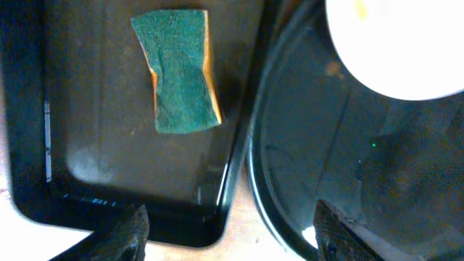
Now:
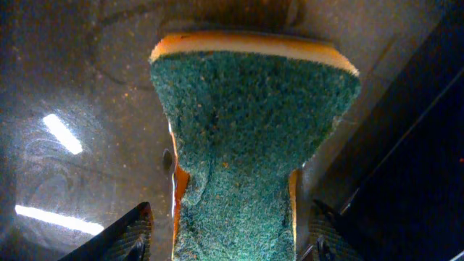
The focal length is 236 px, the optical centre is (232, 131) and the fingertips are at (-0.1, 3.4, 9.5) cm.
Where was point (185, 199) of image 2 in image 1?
[157, 89]
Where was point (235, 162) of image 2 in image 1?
[168, 53]
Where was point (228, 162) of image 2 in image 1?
[165, 54]
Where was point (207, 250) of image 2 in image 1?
[173, 113]
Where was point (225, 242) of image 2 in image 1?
[176, 103]
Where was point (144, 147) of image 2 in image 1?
[137, 79]
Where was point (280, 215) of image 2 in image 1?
[202, 89]
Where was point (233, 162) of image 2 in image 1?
[167, 53]
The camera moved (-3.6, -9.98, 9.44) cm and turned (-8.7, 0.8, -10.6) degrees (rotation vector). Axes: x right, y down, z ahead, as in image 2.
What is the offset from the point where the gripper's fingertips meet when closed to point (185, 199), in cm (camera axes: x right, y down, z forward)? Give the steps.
Match in image 1: (157, 89)
Lens distortion: small
Corrected for the turn = (157, 89) rotated by (8.7, -0.8, 10.6) degrees = (163, 36)
Disparity in y = 36 - 199 = -163 px
Pixels from centre = 36 - 131 = -95 px
Depth = (focal length * move down - pixels from centre * move ahead) / disparity = (236 * (-9.98) - (-95) * 9.44) / (-163) = (-2355.28 - (-896.8)) / (-163) = -1458.48 / (-163) = 8.9 cm
Right of the camera = (x - centre x) * depth / focal length = (185 - 232) * 8.9 / 236 = -1.8 cm
Down from the camera = (y - centre y) * depth / focal length = (199 - 131) * 8.9 / 236 = 2.6 cm
From the fingertips = (right, down, depth) - fingertips = (-1.8, 2.6, 8.9) - (-0.1, 3.4, 9.5) = (-1.7, -0.8, -0.6) cm
Between the fingers? yes
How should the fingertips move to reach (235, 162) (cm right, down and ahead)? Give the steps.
Match in image 1: (168, 53)
Lens distortion: small
Corrected for the turn = (168, 53) rotated by (8.7, -0.8, 10.6) degrees = (180, -1)
Disparity in y = -1 - 162 = -163 px
Pixels from centre = -1 - 131 = -132 px
Depth = (focal length * move down - pixels from centre * move ahead) / disparity = (236 * (-9.98) - (-132) * 9.44) / (-163) = (-2355.28 - (-1246.08)) / (-163) = -1109.2 / (-163) = 6.8 cm
Right of the camera = (x - centre x) * depth / focal length = (235 - 232) * 6.8 / 236 = 0.1 cm
Down from the camera = (y - centre y) * depth / focal length = (162 - 131) * 6.8 / 236 = 0.9 cm
From the fingertips = (right, down, depth) - fingertips = (0.1, 0.9, 6.8) - (-0.1, 3.4, 9.5) = (0.2, -2.5, -2.7) cm
Between the fingers? no
